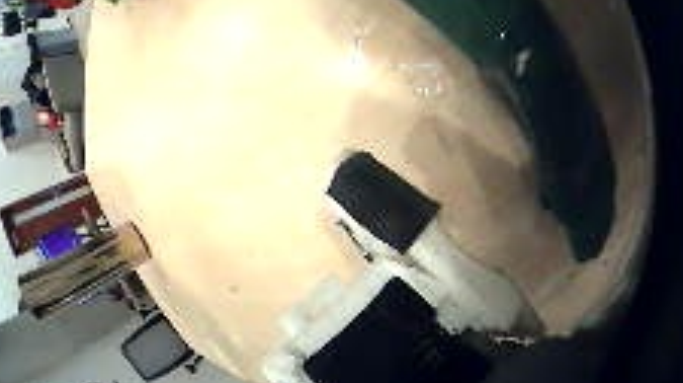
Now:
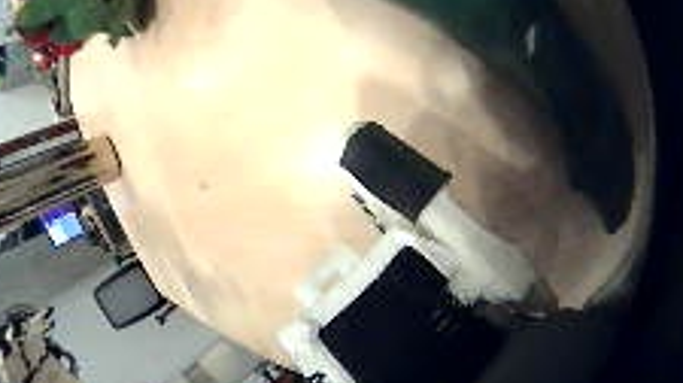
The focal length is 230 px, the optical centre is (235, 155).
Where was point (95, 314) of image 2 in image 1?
[125, 368]
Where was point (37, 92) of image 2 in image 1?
[46, 150]
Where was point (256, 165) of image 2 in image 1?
[276, 286]
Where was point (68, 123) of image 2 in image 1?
[79, 177]
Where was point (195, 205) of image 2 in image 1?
[227, 298]
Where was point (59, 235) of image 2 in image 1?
hidden
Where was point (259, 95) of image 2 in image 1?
[274, 246]
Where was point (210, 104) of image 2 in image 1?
[234, 240]
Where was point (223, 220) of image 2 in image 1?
[252, 312]
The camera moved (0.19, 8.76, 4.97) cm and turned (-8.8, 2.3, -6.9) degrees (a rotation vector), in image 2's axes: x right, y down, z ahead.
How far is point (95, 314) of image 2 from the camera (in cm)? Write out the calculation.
Same point in image 1: (125, 368)
Lens distortion: too large to triangulate
Depth ≈ 177.8 cm
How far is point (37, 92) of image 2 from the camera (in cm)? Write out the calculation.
Same point in image 1: (46, 150)
Lens distortion: too large to triangulate
Depth ≈ 324.5 cm
